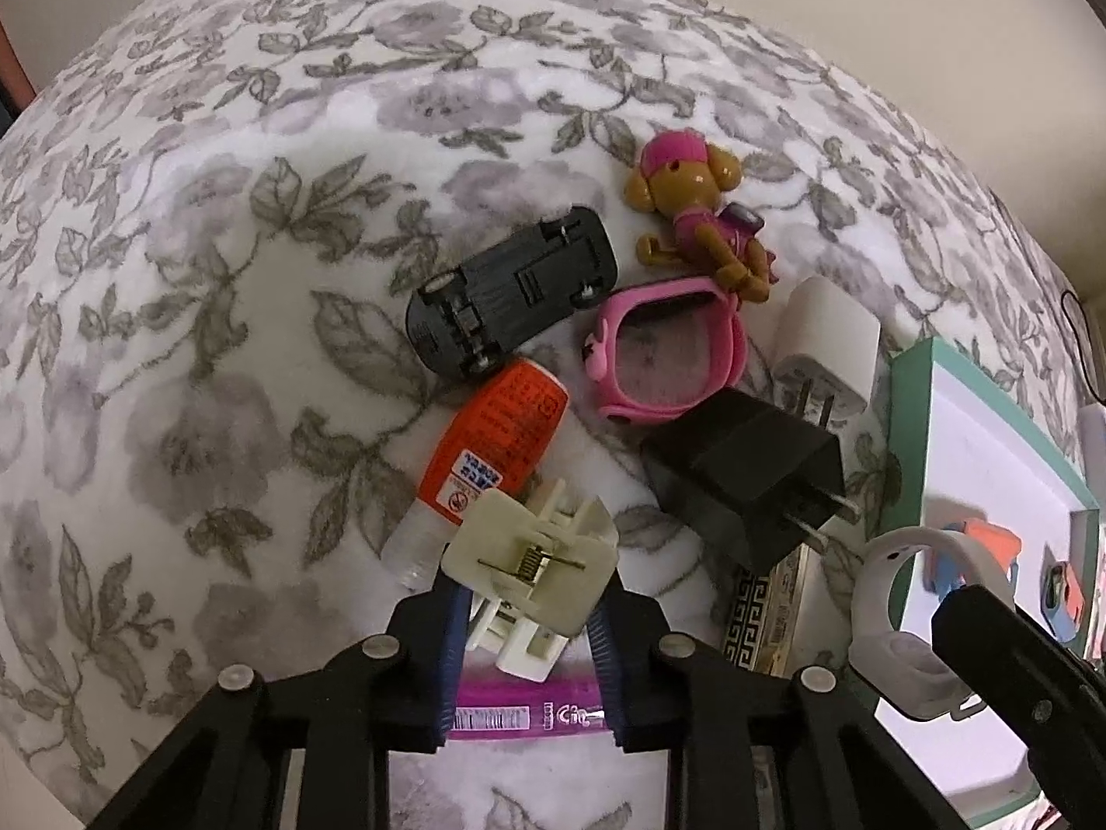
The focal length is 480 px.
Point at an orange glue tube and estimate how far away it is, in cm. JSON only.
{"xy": [492, 446], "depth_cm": 13.8}
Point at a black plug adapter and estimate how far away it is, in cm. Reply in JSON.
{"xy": [749, 477], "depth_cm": 11.3}
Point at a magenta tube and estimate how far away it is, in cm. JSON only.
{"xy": [523, 710], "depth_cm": 12.8}
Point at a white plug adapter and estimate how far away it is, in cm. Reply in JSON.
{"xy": [826, 349], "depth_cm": 15.0}
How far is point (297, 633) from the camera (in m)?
0.136
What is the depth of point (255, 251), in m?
0.169
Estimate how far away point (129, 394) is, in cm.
14.9
